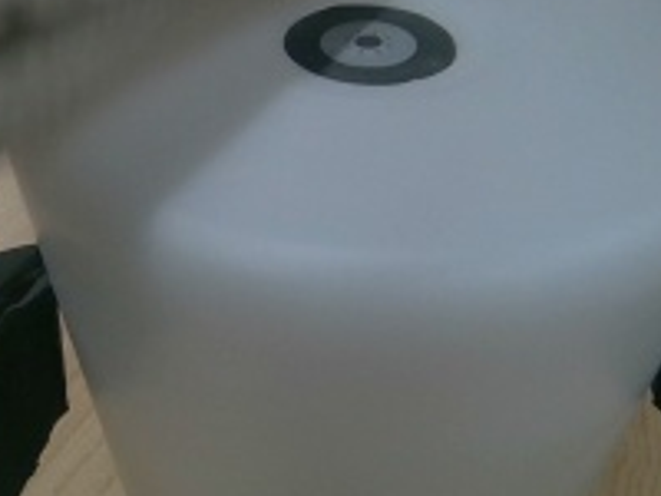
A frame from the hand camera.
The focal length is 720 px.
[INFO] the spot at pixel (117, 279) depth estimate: 5.9 cm.
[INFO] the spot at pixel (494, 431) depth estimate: 6.1 cm.
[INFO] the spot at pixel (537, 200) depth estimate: 5.8 cm.
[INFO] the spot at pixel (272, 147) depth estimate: 6.1 cm.
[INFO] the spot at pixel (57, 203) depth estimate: 6.0 cm.
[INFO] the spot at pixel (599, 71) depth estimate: 7.1 cm.
